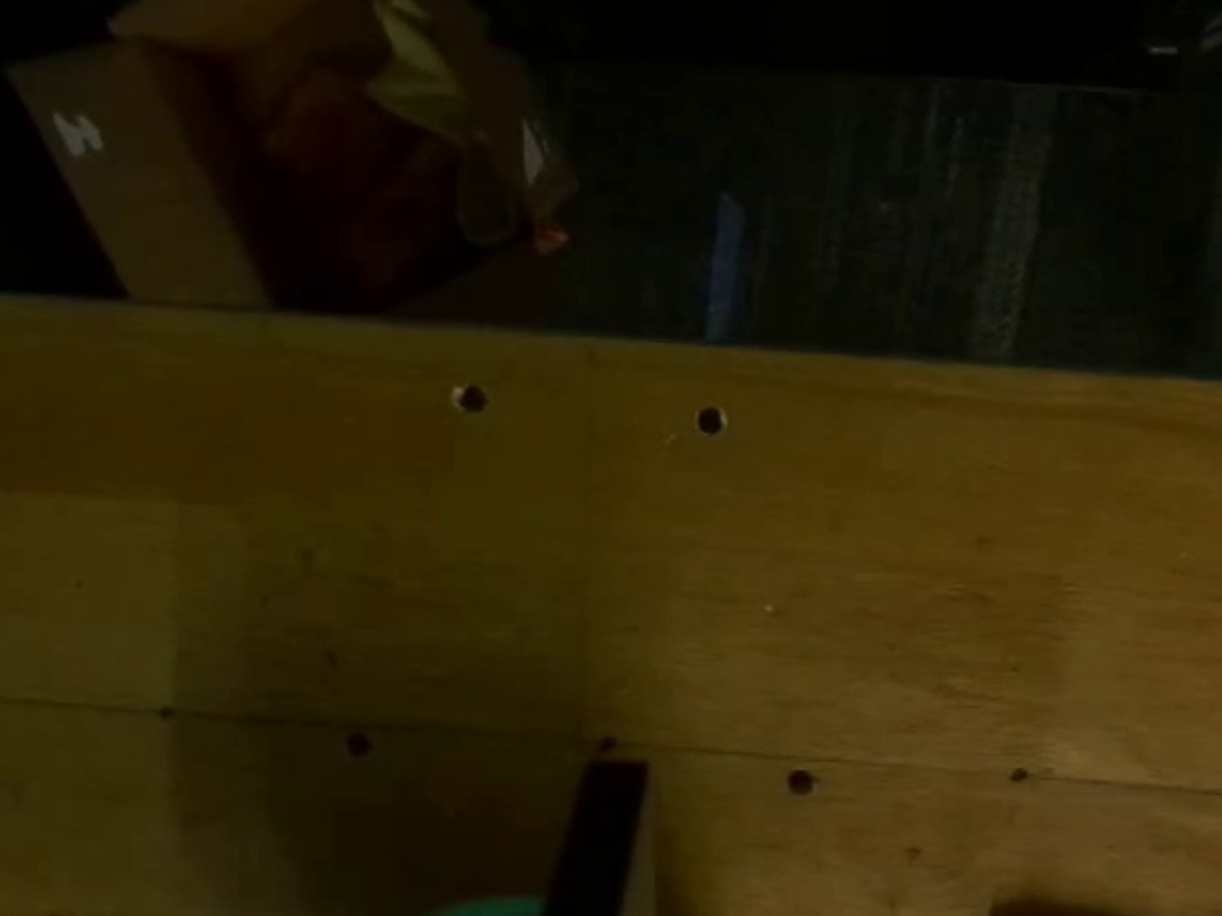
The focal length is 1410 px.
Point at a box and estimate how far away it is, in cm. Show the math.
Position in the image: (295, 131)
Endpoints: (115, 270), (506, 54)
Size in pixels = √((506 − 115)² + (270 − 54)²) = 447 px
Actual size ≈ 39.5 cm
Distance = focal length × actual size ÷ size in pixels = 1410 × 39.5 ÷ 447 = 124.6 cm
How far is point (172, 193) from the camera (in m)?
1.225
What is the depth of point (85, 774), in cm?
51.5
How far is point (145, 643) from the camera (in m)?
0.501
